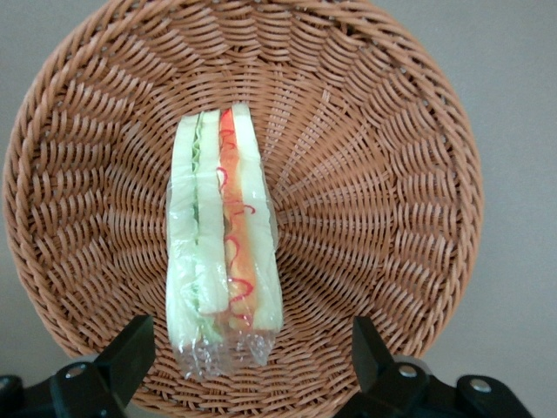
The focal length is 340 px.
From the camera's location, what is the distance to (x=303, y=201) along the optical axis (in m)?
0.248

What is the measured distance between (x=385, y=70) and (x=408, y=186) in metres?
0.080

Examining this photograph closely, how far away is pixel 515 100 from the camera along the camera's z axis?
24.2 centimetres

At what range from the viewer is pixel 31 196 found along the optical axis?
0.679 feet

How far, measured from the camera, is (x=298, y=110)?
0.779ft

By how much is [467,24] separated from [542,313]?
0.234 metres

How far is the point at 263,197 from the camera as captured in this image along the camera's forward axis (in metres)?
0.180

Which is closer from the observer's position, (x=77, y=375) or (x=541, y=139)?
(x=77, y=375)

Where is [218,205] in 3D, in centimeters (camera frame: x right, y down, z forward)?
(-3.2, -0.4, 17.3)

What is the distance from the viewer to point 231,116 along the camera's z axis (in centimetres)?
21.5

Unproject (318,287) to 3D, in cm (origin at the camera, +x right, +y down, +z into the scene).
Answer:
(3.0, 5.7, 26.2)

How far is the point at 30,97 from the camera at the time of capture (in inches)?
7.44

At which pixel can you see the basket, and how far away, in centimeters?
(383, 183), 24.5 centimeters

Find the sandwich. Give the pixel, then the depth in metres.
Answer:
(225, 248), 0.157 metres

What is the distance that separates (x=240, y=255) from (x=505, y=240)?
0.224m

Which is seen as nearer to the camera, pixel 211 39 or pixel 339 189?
pixel 211 39

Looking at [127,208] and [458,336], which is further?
[458,336]

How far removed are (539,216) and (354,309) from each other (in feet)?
0.525

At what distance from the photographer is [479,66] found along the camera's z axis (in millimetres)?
238
